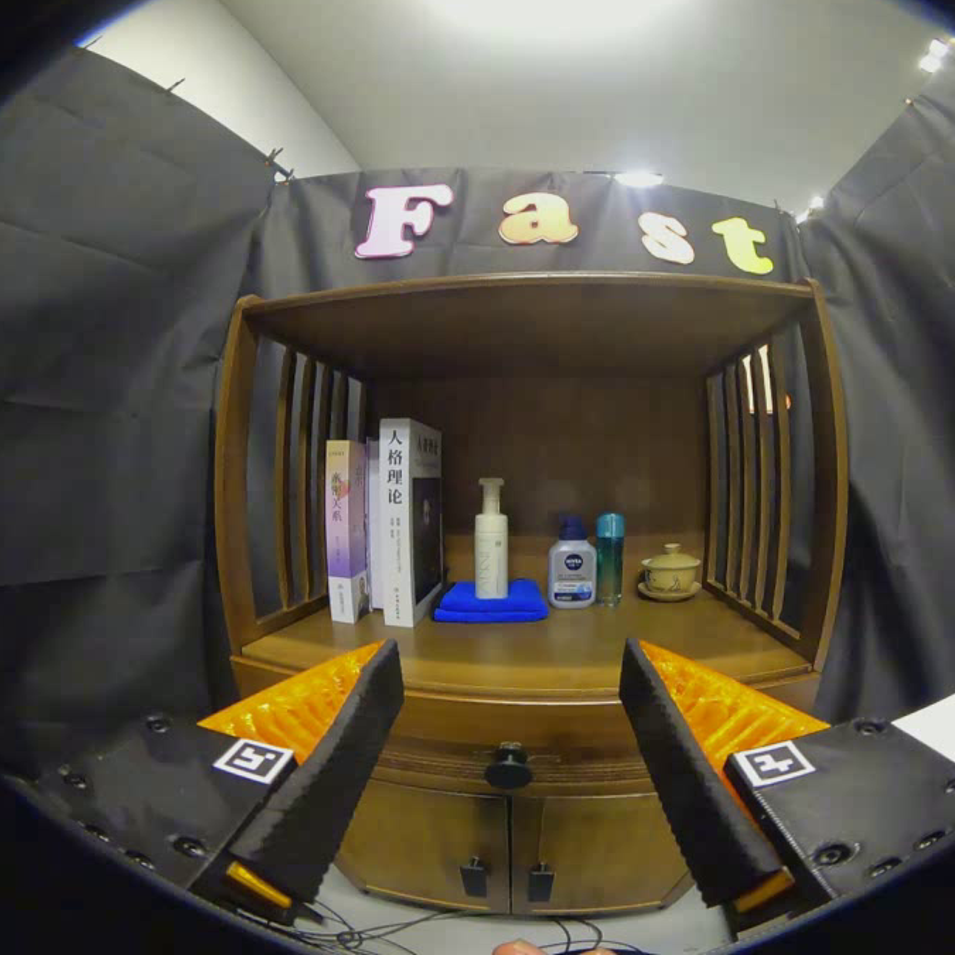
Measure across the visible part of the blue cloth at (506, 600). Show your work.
Actual span ≈ 12.2 cm
Edge pixels: (440, 600), (543, 600)
Apparent span = 543 - 440 = 103 px
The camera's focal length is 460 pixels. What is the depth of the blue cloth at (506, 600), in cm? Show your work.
Distance = focal length · actual span / apparent span = 460 · 12.2 / 103 = 54.5 cm
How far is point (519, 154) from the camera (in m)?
2.01
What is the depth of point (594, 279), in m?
0.36
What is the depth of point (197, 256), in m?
0.87
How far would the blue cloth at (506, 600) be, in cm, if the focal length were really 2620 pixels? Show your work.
Distance = focal length · actual span / apparent span = 2620 · 12.2 / 103 = 310.3 cm
